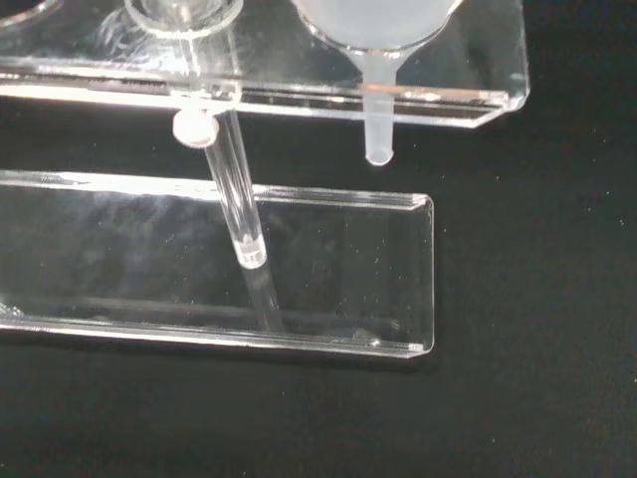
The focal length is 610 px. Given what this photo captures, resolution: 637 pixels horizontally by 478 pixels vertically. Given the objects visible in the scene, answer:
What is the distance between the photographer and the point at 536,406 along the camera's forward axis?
29.8 centimetres

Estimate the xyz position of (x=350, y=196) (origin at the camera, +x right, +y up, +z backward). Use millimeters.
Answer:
(17, 26, -358)

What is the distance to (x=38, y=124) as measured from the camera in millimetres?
393

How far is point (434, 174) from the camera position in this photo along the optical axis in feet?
1.212

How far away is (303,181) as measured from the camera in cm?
36.7

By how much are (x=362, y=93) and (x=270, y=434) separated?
19.0 centimetres

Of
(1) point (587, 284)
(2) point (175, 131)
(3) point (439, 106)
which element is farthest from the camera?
(1) point (587, 284)

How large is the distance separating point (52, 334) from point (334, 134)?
20.0 cm

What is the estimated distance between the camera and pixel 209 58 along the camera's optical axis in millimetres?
170

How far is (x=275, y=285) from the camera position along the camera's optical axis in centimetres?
32.9

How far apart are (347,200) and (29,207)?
0.610ft

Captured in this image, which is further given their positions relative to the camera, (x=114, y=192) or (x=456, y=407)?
(x=114, y=192)

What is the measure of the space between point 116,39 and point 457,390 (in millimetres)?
223

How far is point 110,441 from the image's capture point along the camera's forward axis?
294mm

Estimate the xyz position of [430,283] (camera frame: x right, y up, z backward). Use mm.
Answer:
(59, -23, -329)

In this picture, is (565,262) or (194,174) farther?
(194,174)

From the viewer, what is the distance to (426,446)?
0.290 meters

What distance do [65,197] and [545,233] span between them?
0.279 meters

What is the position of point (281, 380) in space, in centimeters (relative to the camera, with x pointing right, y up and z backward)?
(-2.0, -7.1, -30.7)

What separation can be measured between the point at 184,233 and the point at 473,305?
0.165 meters

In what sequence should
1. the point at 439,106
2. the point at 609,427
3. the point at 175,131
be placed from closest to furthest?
1. the point at 439,106
2. the point at 175,131
3. the point at 609,427

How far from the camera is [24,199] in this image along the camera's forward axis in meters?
0.361

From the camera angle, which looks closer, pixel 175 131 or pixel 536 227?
pixel 175 131
